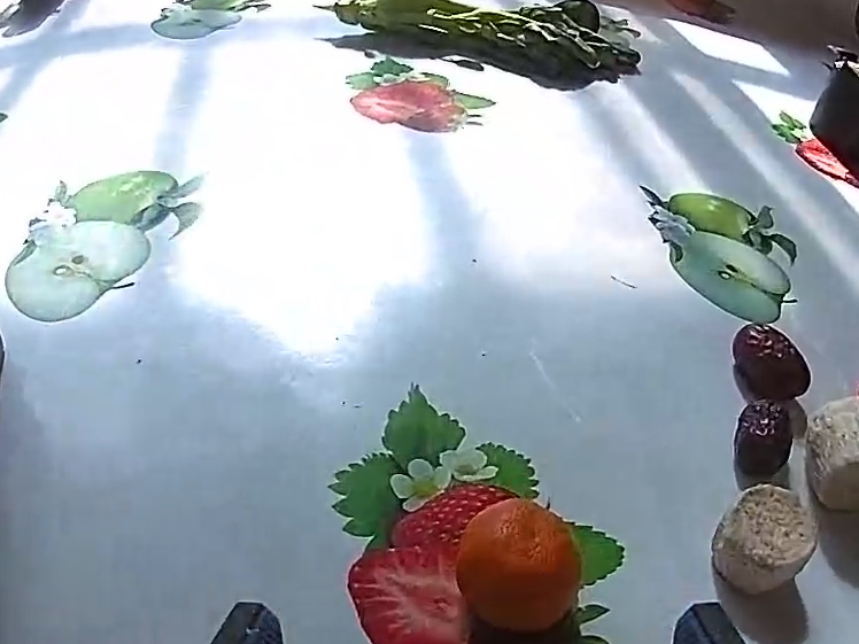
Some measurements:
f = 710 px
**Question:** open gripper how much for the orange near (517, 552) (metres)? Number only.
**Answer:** 0.030

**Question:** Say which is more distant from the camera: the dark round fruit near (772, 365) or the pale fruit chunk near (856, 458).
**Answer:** dark round fruit

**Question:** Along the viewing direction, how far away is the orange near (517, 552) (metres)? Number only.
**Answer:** 0.163

